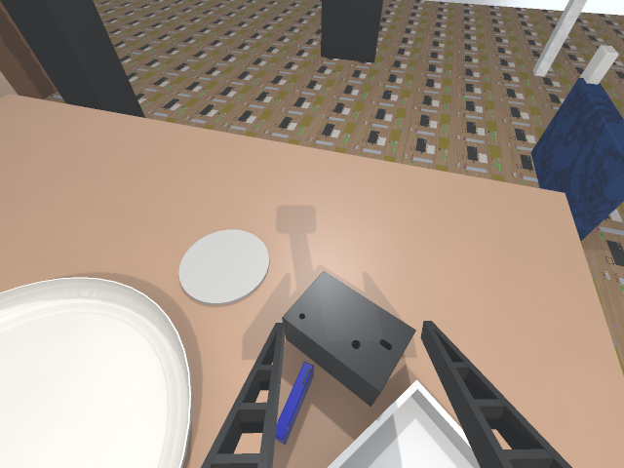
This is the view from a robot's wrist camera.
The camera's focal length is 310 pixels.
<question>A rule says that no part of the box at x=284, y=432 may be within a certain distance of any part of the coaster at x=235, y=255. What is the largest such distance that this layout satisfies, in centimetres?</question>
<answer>9.4</answer>
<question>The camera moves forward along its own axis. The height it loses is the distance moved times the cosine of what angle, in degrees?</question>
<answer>40</answer>
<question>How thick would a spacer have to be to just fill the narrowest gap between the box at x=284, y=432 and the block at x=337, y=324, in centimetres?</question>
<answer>0.9</answer>
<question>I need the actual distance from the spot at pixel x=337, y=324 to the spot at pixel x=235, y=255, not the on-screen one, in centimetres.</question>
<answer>15.0</answer>
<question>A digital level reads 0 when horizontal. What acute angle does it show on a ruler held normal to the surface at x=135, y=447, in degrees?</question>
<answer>90</answer>
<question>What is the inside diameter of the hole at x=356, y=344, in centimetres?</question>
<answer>0.7</answer>
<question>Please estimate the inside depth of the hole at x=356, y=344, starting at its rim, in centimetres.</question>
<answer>1.1</answer>
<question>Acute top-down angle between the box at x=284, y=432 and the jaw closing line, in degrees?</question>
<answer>65</answer>
